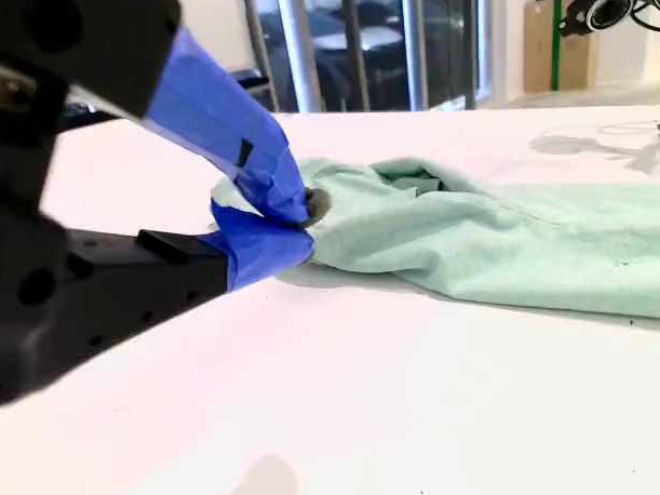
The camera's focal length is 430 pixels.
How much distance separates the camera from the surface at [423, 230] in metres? 0.169 metres
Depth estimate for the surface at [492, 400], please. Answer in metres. 0.103 metres
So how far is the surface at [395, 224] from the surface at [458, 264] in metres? 0.030 metres
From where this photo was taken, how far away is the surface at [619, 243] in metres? 0.146 metres
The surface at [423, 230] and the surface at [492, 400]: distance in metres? 0.079 metres
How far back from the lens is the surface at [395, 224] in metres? 0.169 metres
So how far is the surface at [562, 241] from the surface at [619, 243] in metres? 0.018 metres
